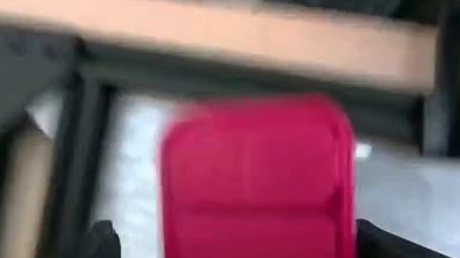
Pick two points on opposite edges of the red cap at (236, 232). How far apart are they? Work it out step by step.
Physical span ≈ 4.7 cm
Opposite edges: (162, 234), (354, 231)
Span in the image = sqrt((354 - 162)^2 + (234 - 231)^2) = 192 px
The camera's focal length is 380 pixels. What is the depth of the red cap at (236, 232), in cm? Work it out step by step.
Distance = focal length * physical span / span in the image = 380 * 4.7 / 192 = 9.3 cm
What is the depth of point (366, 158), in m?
0.164
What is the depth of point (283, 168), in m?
0.091
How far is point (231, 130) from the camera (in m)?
0.093
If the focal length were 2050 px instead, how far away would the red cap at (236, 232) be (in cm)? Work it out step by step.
Distance = focal length * physical span / span in the image = 2050 * 4.7 / 192 = 50.2 cm
